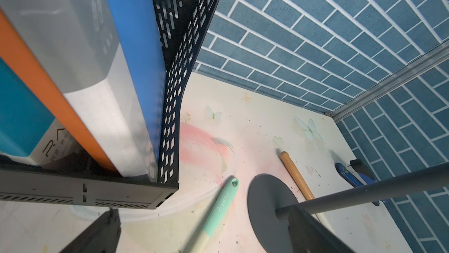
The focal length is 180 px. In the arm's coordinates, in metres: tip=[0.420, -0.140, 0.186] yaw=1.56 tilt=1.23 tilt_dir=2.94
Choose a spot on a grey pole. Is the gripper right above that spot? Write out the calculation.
Grey pole: at (412, 184)
Going straight down, the gripper lands at: (132, 248)
Offset right in the picture ≈ 0.218 m
Offset up in the picture ≈ 0.041 m
Picture right, in the arm's axes = (cos(yaw), sin(yaw)) = (cos(1.56), sin(1.56)) = (0.011, 1.000)
Picture up, in the arm's axes = (-sin(yaw), cos(yaw)) = (-1.000, 0.011)
Move = offset right × picture right + offset up × picture up = 0.218 × (0.011, 1.000) + 0.041 × (-1.000, 0.011) = (-0.039, 0.218) m
New position = tip + move = (0.420, -0.140) + (-0.039, 0.218) = (0.381, 0.078) m
Distance to move = √((-0.039)² + 0.218²) = 0.221 m
Lined up (within 0.02 m)? 0.221 ≥ 0.02, so no
